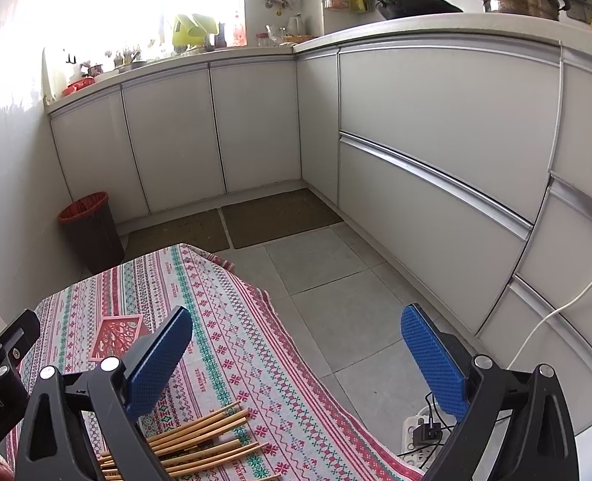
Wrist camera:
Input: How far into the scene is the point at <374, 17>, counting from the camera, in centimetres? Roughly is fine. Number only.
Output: 101
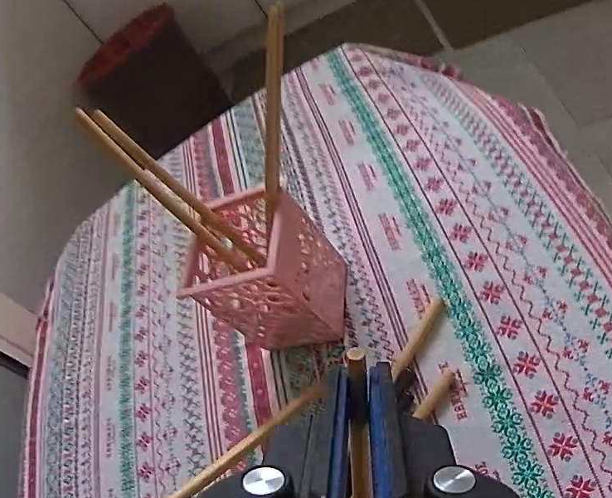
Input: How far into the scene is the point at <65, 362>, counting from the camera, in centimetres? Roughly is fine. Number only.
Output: 53
